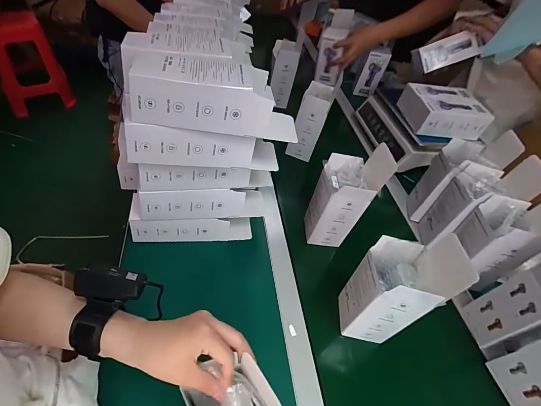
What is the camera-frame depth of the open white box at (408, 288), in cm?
46.1
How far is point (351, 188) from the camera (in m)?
0.555
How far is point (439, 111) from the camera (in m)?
0.748
